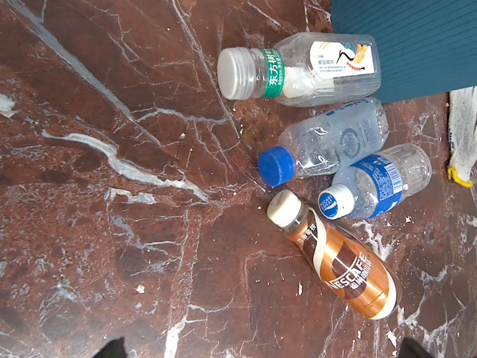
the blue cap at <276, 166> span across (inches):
1.3
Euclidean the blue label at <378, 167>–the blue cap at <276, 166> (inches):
4.9
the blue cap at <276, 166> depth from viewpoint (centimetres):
26.4
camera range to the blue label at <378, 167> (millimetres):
321
